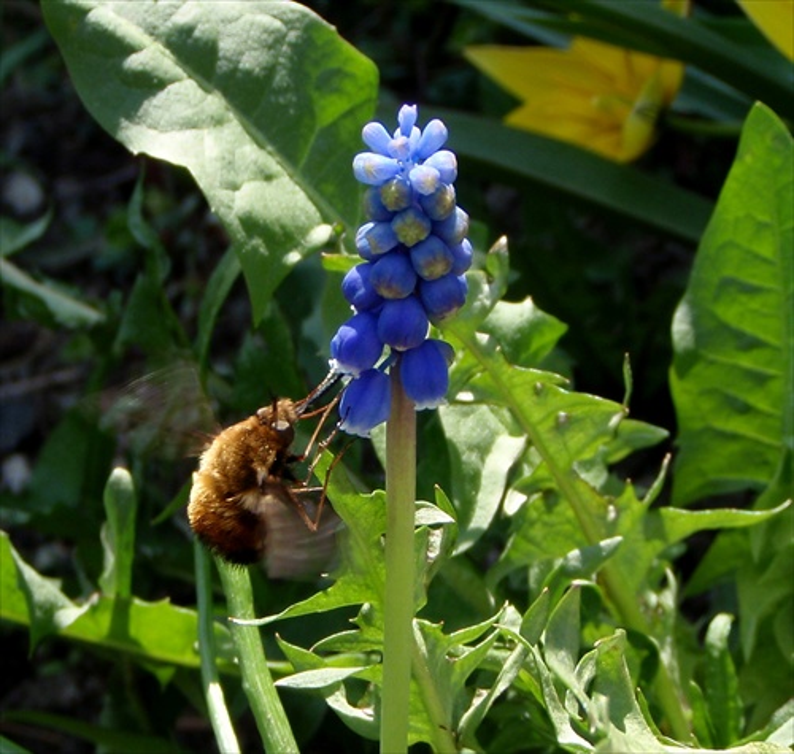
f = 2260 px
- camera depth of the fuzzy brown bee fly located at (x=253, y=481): 0.21 meters
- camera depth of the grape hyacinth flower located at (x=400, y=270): 0.18 meters
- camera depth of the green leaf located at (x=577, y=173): 0.31 meters
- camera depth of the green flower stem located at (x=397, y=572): 0.18 meters
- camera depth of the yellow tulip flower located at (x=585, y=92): 0.32 meters
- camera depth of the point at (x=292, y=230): 0.25 meters
